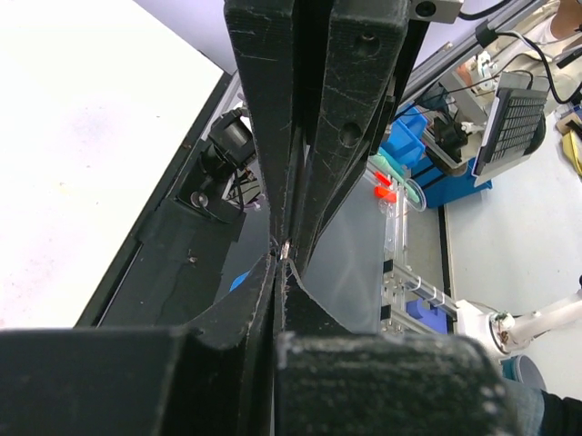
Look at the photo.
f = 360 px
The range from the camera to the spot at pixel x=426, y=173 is 190 centimeters.
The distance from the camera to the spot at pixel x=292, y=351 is 3 centimeters.
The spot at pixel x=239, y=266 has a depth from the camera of 61 centimeters.
